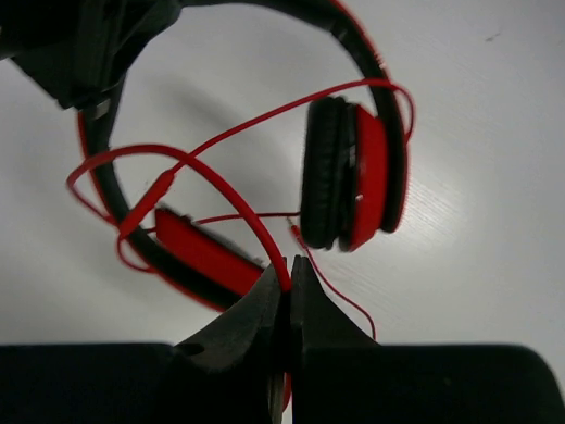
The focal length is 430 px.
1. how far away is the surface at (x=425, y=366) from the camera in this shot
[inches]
1.2
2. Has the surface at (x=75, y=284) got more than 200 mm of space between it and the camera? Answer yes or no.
yes
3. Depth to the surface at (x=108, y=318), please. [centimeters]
39.5
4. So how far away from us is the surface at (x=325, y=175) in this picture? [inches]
8.6
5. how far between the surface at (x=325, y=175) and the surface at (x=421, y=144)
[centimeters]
24.8
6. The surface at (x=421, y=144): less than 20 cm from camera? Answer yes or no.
no
